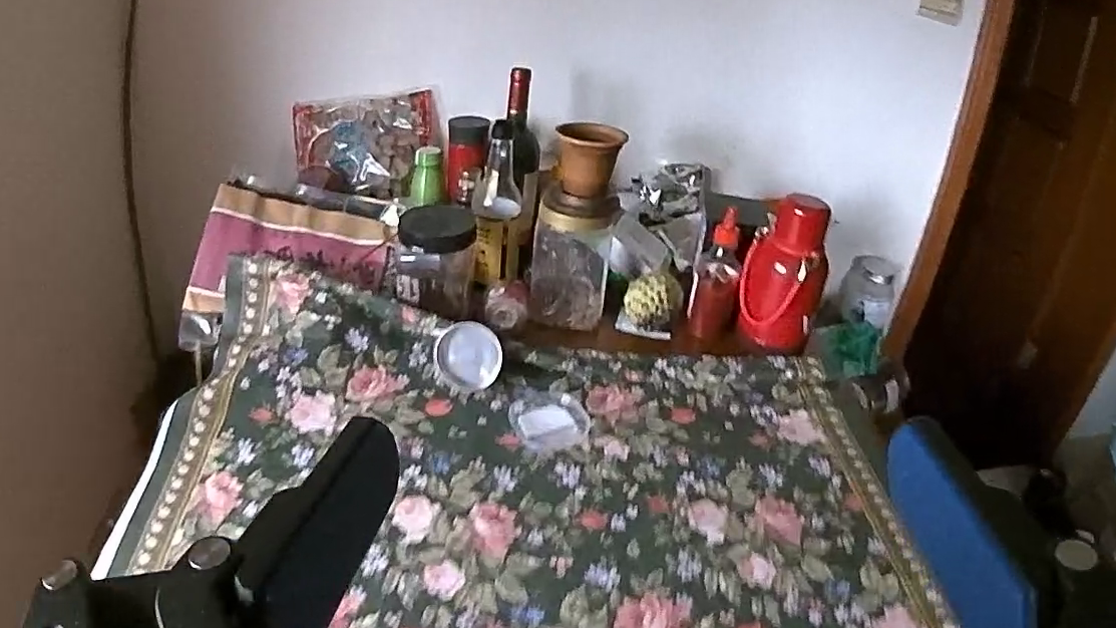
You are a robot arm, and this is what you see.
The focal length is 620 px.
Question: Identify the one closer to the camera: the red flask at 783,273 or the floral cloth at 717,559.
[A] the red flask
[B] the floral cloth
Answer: B

